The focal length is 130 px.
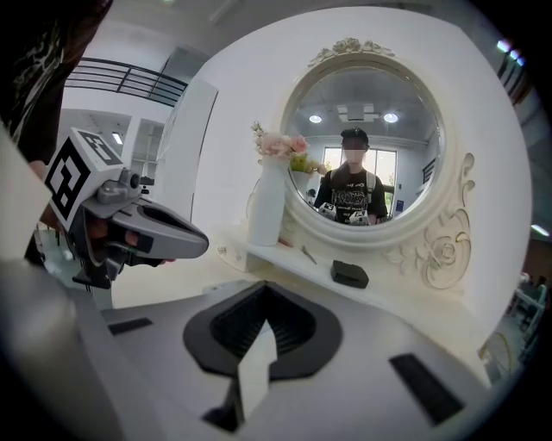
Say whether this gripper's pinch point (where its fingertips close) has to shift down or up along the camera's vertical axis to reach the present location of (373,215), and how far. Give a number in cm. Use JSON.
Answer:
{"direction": "up", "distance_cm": 6.3}

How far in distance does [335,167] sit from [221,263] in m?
0.43

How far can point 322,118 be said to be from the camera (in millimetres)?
330

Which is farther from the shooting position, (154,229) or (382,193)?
(382,193)

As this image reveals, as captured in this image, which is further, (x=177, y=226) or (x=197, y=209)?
(x=197, y=209)

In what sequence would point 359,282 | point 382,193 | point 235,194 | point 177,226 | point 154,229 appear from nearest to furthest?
point 154,229 < point 177,226 < point 359,282 < point 382,193 < point 235,194

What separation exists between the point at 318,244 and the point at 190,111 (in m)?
1.19

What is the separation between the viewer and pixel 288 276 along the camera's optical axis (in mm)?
349

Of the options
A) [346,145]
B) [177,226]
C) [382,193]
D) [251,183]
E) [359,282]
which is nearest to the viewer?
[177,226]

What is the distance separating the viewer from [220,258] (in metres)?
0.39

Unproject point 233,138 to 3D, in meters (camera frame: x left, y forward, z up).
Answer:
(0.195, 0.591, 0.424)

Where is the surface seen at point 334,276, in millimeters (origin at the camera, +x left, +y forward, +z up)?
(-113, 208, -102)

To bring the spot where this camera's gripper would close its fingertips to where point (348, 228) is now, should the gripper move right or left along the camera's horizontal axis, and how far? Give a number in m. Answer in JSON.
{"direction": "right", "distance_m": 0.185}

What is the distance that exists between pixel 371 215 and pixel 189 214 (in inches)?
43.42

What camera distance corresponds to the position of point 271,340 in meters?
0.16

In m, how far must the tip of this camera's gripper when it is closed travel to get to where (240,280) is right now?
0.23

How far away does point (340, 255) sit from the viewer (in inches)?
11.27

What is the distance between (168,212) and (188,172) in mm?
930

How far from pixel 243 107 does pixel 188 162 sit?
0.57 m

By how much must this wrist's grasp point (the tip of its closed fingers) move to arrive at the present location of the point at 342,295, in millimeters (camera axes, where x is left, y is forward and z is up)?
(-127, 76, -72)

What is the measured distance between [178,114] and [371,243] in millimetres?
1251

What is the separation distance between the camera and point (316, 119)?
1.116 feet

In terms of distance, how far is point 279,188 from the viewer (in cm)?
32.2

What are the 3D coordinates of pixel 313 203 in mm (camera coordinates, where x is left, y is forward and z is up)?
(-114, 335, 44)

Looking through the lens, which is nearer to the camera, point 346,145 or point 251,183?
point 346,145

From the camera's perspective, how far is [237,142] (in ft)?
1.85

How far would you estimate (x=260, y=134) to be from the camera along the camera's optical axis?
31.3 cm
